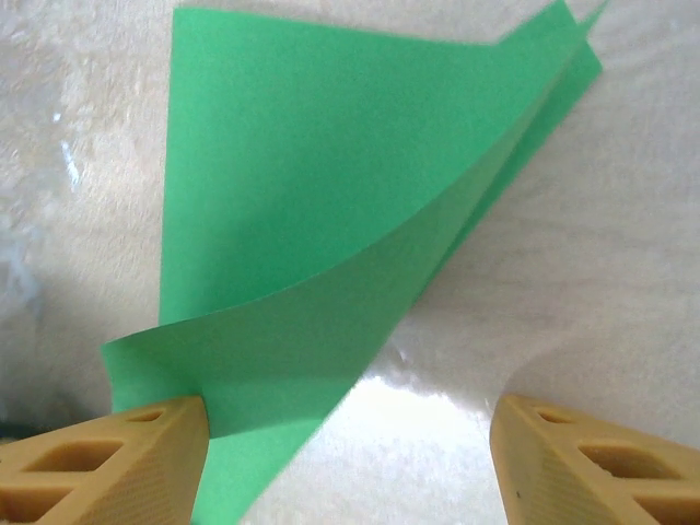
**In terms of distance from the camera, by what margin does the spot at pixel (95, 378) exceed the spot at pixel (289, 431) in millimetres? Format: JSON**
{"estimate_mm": 21}

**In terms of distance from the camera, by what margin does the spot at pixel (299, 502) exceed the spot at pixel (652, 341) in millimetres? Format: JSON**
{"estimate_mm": 36}

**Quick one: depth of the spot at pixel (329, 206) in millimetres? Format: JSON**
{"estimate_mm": 91}

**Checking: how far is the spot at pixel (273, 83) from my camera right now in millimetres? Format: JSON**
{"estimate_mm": 88}

